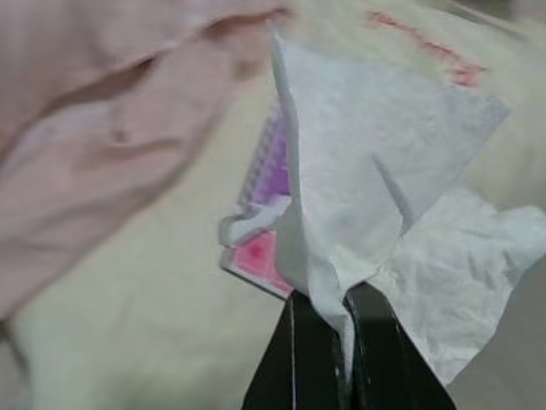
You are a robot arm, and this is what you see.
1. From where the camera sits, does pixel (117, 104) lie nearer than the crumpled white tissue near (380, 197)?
no
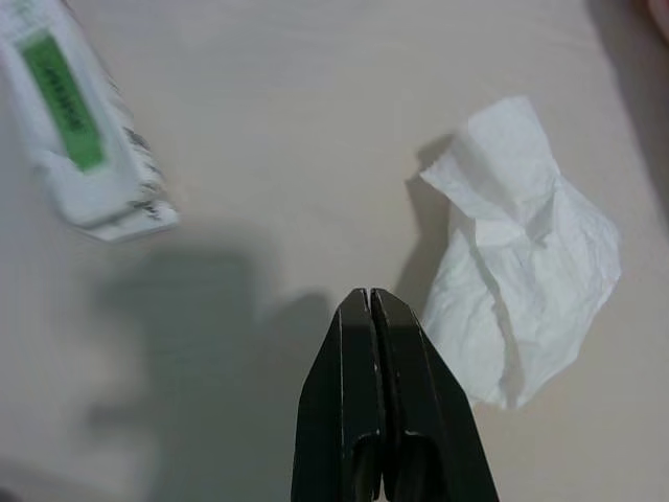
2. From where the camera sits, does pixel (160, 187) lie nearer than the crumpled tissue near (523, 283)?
no
